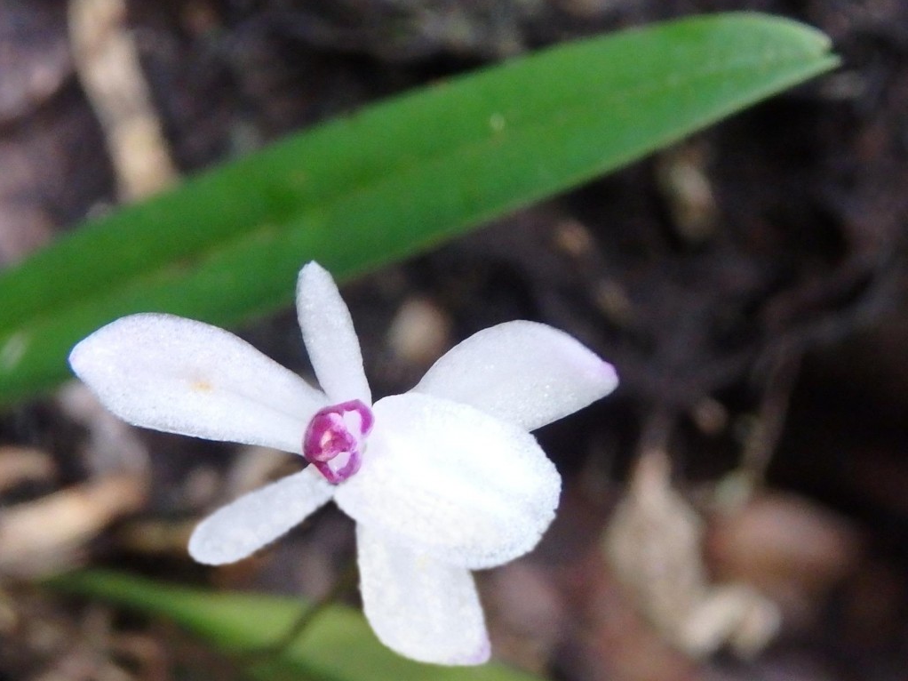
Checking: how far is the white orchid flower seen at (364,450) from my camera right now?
3.3 cm or so.
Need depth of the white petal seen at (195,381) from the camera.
3.2 cm, roughly.
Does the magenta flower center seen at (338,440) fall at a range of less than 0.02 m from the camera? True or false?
false
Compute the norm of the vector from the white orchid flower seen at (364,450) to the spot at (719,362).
I get 3.6 cm.
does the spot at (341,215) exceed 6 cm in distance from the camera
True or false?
false
